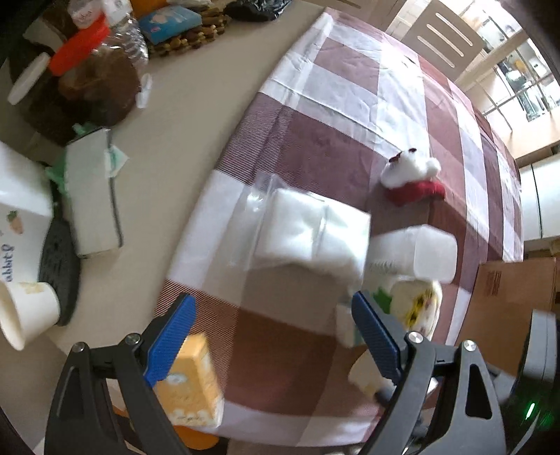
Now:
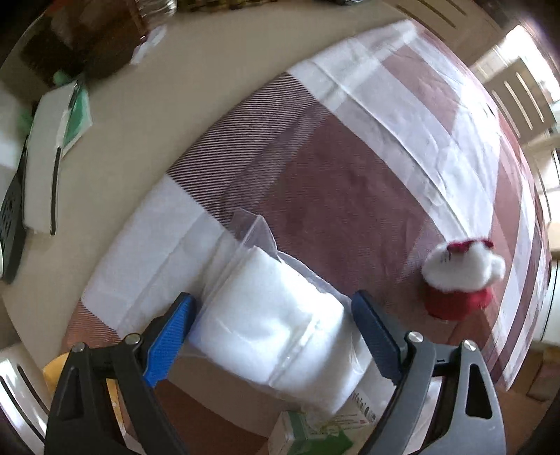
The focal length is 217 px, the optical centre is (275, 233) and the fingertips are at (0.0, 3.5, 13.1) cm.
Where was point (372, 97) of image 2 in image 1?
[315, 90]
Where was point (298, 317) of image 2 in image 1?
[314, 216]
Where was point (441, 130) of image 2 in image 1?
[368, 93]
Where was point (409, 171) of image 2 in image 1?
[352, 128]
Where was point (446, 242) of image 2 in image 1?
[388, 159]
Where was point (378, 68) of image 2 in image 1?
[313, 66]
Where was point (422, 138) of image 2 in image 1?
[355, 104]
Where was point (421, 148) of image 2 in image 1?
[356, 111]
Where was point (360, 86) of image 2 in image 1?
[306, 85]
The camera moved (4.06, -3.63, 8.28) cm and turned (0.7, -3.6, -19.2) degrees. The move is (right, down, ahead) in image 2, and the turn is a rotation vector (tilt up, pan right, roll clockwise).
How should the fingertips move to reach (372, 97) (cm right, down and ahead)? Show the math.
Same point in image 1: (315, 90)
Lens distortion: too large to triangulate
Depth ≈ 13.8 cm
Right of the camera ≈ 8.0 cm
Down from the camera ≈ -11.1 cm
From the fingertips = (right, down, depth) − fingertips = (8.0, -11.1, 13.8) − (0.0, 3.5, 13.1) = (8.0, -14.6, 0.7) cm
Between the fingers? no
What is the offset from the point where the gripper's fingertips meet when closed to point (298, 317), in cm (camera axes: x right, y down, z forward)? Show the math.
Same point in image 1: (314, 216)
Lens distortion: too large to triangulate
Depth ≈ 9.4 cm
Right of the camera ≈ 1.1 cm
Down from the camera ≈ 3.9 cm
From the fingertips = (right, down, depth) − fingertips = (1.1, 3.9, 9.4) − (0.0, 3.5, 13.1) = (1.1, 0.4, -3.7) cm
Between the fingers? maybe
